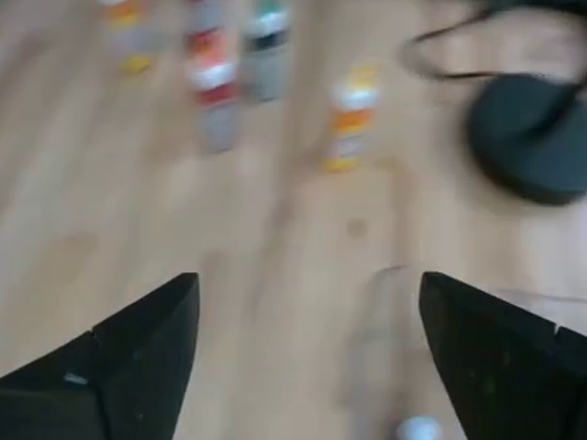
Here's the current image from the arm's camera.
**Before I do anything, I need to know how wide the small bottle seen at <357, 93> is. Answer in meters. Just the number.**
0.031

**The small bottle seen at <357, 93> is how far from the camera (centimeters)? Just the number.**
34.3

